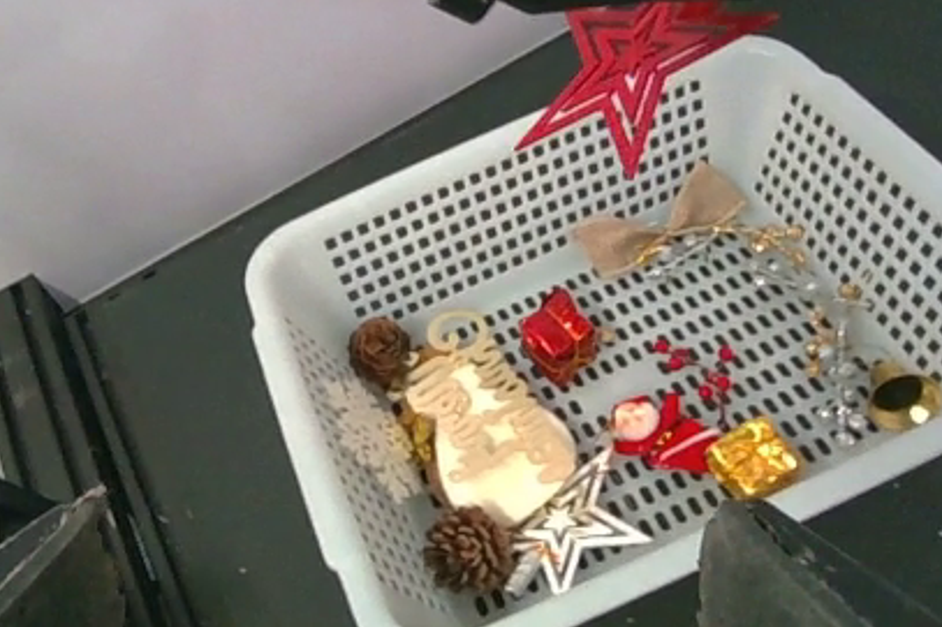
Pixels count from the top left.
To line the gripper up with the santa at 674,443, it needs to move 0.146 m right.
The santa at 674,443 appears at a camera distance of 0.481 m.
